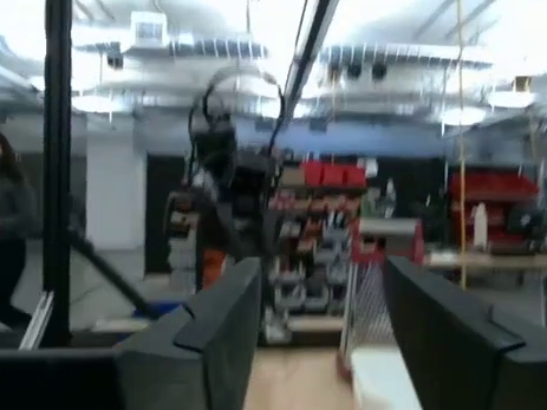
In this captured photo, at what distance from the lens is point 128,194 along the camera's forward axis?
4729 millimetres

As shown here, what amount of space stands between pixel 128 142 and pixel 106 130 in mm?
301

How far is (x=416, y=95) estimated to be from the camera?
4449 mm

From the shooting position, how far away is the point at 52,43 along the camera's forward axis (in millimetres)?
676

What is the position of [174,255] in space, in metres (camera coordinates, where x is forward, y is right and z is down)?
(2.946, -0.755, 0.389)

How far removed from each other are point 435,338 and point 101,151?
5.23m

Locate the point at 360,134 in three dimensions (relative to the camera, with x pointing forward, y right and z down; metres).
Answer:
(4.742, 1.088, -0.879)

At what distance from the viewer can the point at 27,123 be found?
14.684ft

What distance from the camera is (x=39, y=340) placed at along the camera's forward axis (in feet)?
2.19

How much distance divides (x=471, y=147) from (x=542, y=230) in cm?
203.0

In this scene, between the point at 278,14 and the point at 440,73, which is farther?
the point at 440,73

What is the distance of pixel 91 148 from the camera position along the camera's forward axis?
4796mm

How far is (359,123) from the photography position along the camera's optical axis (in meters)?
4.75

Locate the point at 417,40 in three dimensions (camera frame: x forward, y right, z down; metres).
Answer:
(3.667, 1.396, -1.589)

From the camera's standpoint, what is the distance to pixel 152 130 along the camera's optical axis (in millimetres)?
4812

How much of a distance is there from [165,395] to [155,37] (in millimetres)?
3946

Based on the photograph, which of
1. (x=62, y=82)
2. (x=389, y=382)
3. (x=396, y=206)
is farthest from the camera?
(x=396, y=206)

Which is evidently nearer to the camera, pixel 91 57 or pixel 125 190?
pixel 91 57

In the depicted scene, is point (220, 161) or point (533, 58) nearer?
point (220, 161)

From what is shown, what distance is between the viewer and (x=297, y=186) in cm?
234.6

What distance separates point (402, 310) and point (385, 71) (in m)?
4.48

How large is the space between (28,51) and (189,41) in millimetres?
1584

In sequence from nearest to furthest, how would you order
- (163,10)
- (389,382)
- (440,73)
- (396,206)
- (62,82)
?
(389,382), (62,82), (163,10), (440,73), (396,206)
